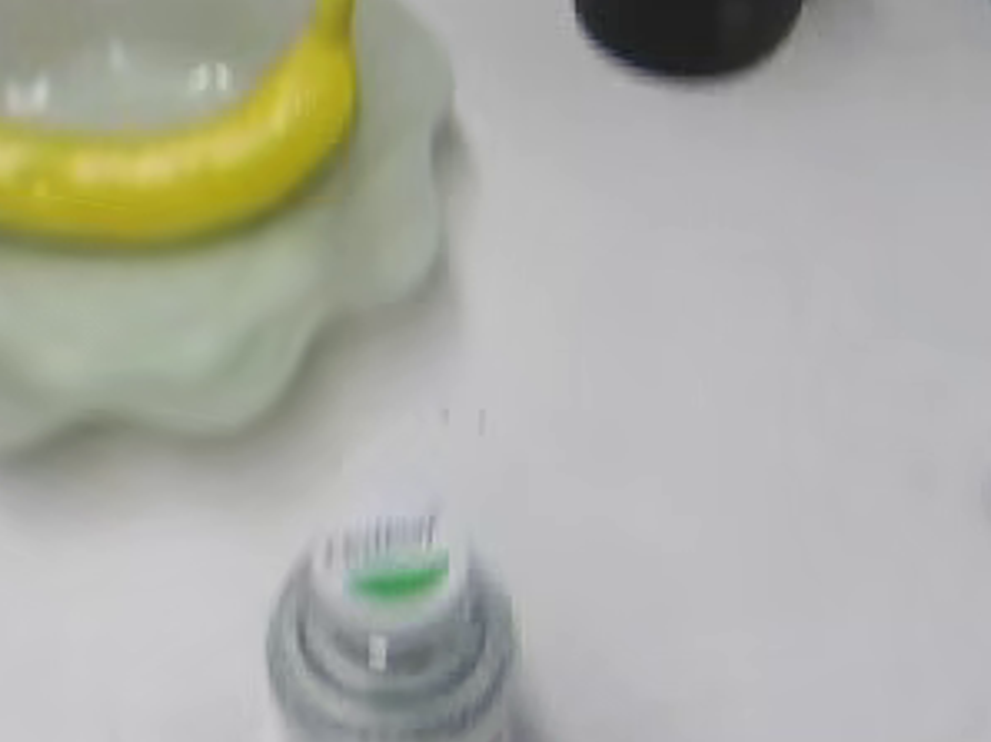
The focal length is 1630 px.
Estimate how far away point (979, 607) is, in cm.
47.8
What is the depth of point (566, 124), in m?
0.542
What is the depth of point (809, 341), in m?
0.510
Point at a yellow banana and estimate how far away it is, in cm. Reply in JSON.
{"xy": [138, 187], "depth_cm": 50.0}
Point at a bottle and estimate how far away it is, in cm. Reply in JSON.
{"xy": [390, 627], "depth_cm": 30.7}
